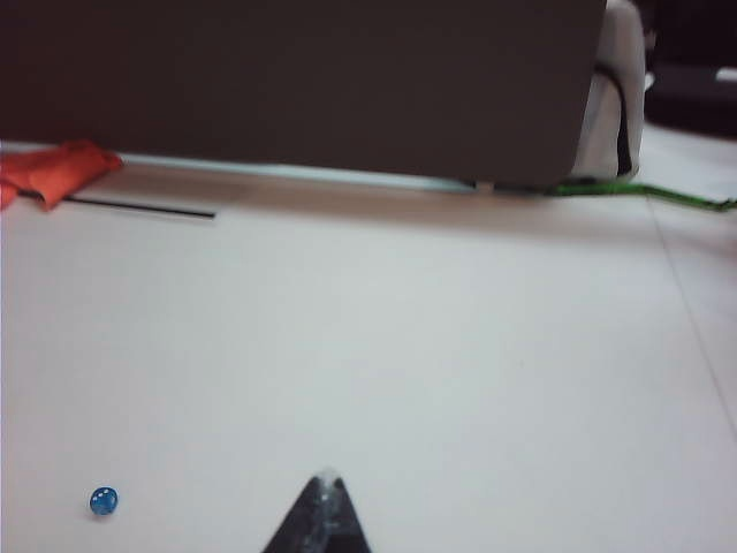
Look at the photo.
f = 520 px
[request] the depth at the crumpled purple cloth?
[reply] I can't find the crumpled purple cloth in this picture.
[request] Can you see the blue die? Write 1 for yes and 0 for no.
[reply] 1
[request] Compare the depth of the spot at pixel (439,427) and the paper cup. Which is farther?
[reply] There isn't a paper cup in this view.
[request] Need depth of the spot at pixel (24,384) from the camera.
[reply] 41.6cm
